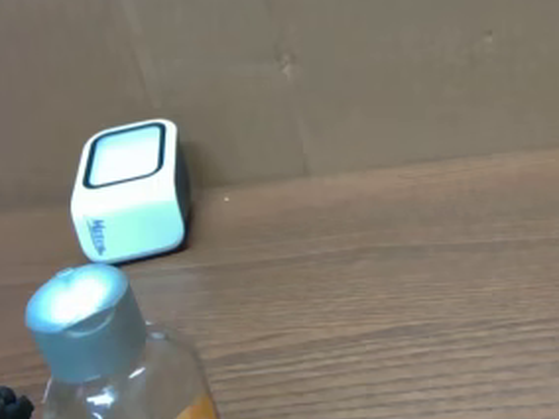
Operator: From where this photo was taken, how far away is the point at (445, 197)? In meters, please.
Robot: about 0.546 m
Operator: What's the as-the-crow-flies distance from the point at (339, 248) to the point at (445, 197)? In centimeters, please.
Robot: about 11.0 cm
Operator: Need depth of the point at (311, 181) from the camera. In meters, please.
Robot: about 0.645 m
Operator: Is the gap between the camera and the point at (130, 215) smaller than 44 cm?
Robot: no
